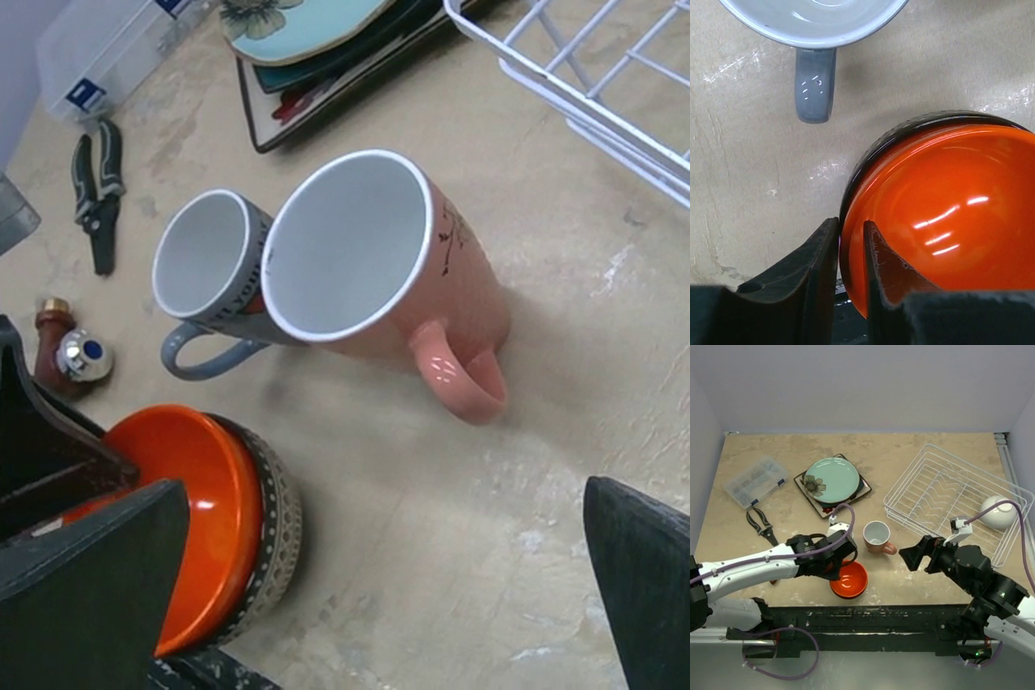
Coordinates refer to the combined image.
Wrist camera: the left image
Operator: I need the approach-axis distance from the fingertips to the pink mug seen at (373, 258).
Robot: 0.171 m
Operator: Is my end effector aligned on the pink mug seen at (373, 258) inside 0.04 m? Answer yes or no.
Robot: No
